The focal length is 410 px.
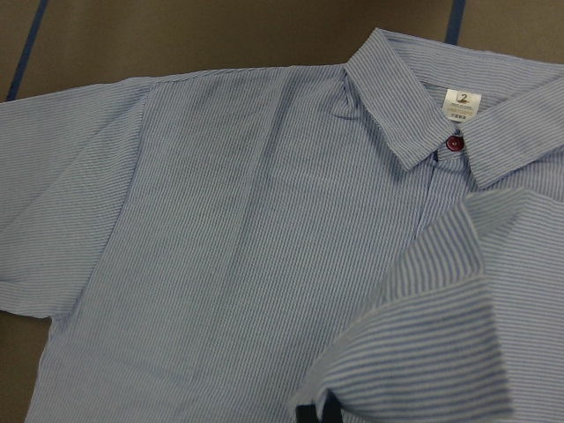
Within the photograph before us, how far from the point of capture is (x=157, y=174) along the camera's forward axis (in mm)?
354

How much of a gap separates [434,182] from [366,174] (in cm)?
5.1

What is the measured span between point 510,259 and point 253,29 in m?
0.277

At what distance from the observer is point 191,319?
0.326 metres

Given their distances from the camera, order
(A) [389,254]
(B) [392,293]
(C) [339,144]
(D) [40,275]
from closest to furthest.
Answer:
(B) [392,293] → (A) [389,254] → (C) [339,144] → (D) [40,275]

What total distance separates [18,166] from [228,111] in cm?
20.9

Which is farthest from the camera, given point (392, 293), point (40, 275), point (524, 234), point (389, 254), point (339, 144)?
point (40, 275)

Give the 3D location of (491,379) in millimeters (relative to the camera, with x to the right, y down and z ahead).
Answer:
(78, 64, 153)

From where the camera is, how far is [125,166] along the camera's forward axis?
0.360 metres

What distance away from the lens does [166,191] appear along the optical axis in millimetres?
351

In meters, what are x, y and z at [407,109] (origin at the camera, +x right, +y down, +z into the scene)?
(0.097, -0.079, 0.319)

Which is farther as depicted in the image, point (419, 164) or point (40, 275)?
point (40, 275)

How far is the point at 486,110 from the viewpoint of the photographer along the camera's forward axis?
31.0 cm

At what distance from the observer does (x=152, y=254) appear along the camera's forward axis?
34.3 centimetres

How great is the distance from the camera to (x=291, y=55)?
1.154 feet

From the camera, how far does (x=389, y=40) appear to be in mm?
337

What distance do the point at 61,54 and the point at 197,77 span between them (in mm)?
148

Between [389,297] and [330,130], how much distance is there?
18.8cm

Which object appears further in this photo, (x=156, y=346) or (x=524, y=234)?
(x=156, y=346)

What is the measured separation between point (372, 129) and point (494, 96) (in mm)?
95

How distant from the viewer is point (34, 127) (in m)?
0.387

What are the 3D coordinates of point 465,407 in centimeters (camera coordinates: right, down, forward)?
(6.8, 7.4, 15.2)
